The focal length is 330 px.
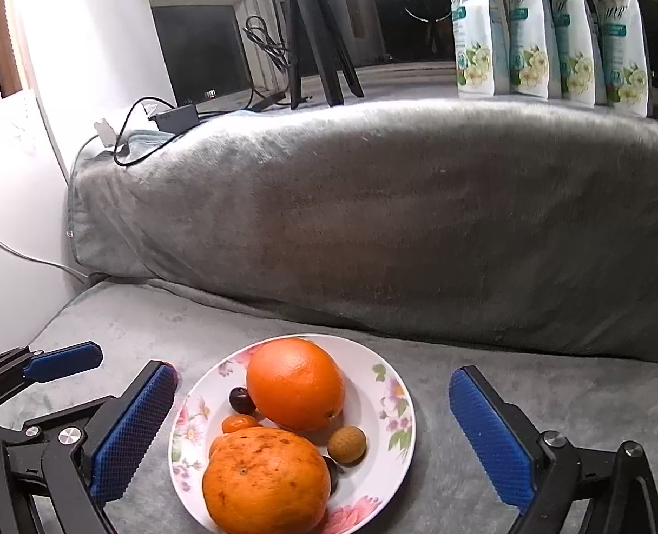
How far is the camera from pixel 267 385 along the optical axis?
0.693 ft

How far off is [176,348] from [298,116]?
0.893 ft

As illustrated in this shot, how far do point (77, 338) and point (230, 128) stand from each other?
377 millimetres

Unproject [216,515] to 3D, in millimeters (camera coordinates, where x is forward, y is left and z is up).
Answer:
(129, 56, -129)

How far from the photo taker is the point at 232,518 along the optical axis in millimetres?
125

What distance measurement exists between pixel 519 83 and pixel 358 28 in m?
0.777

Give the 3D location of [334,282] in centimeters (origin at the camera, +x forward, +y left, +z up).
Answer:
(29.6, -0.5, -1.4)

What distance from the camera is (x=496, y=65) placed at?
275 millimetres

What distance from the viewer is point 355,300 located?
0.990 ft

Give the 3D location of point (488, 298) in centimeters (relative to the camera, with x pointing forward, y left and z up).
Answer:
(24.5, -12.9, -2.5)

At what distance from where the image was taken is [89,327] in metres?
0.393

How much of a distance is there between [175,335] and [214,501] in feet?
0.843

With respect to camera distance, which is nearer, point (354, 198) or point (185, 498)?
point (185, 498)

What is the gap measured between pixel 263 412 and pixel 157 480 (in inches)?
4.59

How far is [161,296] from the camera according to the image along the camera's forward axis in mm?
428

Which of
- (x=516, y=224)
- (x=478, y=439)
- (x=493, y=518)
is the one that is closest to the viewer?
(x=478, y=439)

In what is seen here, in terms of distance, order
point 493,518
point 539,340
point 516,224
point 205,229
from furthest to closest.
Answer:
point 205,229
point 539,340
point 516,224
point 493,518

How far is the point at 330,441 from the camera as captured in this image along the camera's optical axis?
203mm

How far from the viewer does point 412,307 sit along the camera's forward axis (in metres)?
0.283

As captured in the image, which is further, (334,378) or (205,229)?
(205,229)

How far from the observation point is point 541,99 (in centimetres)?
27.2

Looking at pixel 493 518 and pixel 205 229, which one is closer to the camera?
pixel 493 518

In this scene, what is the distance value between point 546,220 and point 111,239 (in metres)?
0.563
